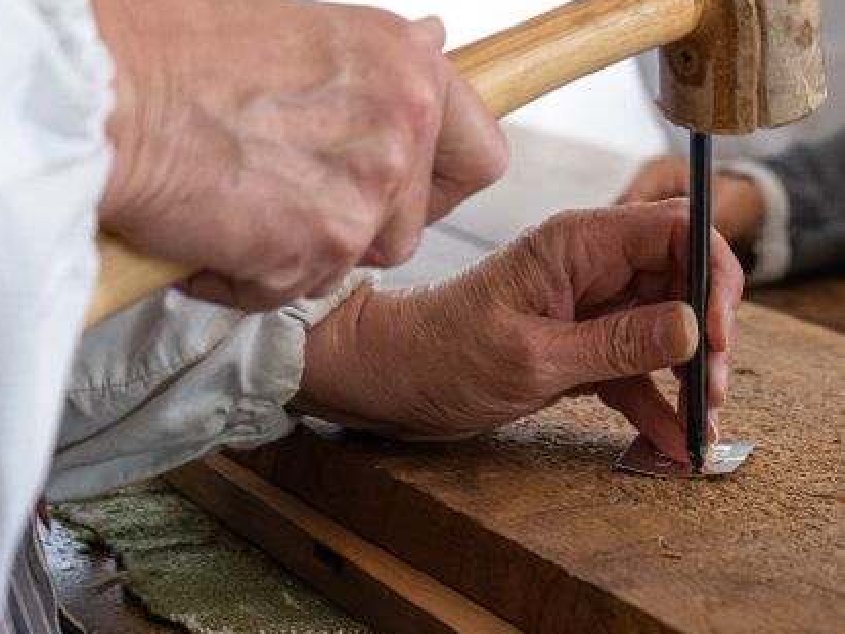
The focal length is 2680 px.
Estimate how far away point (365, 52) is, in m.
0.82
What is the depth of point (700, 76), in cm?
94.4
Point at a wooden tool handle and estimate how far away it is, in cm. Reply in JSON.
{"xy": [498, 82], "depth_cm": 88.2}
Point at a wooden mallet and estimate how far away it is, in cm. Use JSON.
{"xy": [665, 3], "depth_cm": 91.8}
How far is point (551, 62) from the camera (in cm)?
89.4
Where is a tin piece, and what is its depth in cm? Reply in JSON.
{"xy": [668, 467], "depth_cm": 98.1}
